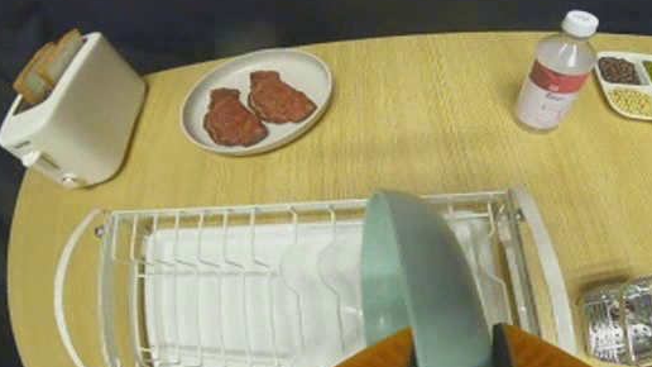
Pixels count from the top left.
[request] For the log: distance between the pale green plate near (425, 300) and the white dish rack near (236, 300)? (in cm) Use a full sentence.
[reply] The Euclidean distance from the pale green plate near (425, 300) to the white dish rack near (236, 300) measures 32.5cm.
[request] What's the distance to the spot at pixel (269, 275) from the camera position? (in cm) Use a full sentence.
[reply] Relative to the camera, the spot at pixel (269, 275) sits at a depth of 40.9cm.
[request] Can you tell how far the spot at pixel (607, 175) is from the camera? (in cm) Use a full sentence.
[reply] Seen from the camera, the spot at pixel (607, 175) lies at a depth of 38.5cm.
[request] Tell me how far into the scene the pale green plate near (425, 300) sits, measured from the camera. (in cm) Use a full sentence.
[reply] The pale green plate near (425, 300) lies at roughly 12.1cm from the camera.
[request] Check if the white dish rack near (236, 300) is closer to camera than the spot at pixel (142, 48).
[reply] yep
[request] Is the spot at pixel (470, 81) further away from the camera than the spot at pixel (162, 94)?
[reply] nope
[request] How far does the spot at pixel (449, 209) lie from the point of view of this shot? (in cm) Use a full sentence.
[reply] In this image, the depth of the spot at pixel (449, 209) is roughly 39.4cm.
